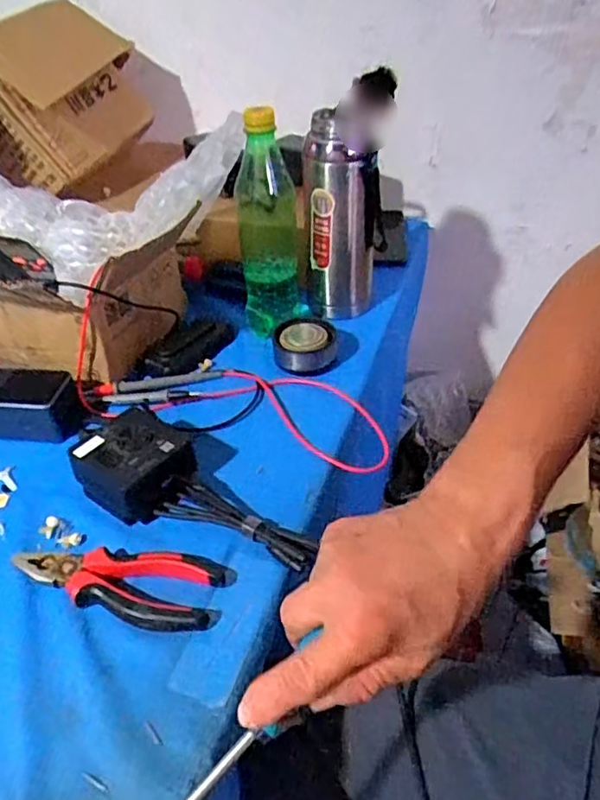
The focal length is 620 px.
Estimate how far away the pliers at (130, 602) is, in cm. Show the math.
Edges: (12, 558), (233, 583)
Real size across the line of sight ~ 16.3 cm
Size in pixels = sqrt((233 - 12)**2 + (583 - 558)**2) = 222 px
Distance = focal length * real size / size in pixels = 620 * 16.3 / 222 = 45.5 cm
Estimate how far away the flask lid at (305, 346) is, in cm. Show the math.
Edges: (273, 346), (338, 346)
Real size across the line of sight ~ 6.9 cm
Size in pixels = 338 - 273 = 65 px
Distance = focal length * real size / size in pixels = 620 * 6.9 / 65 = 65.8 cm
